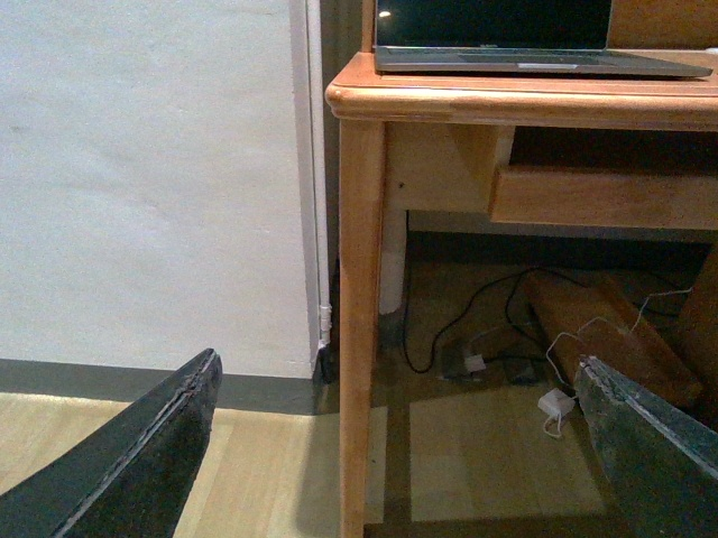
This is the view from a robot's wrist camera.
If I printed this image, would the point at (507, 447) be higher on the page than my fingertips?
No.
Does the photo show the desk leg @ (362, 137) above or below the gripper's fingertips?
Above.
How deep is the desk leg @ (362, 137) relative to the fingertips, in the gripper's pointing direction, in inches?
11.5 inches.
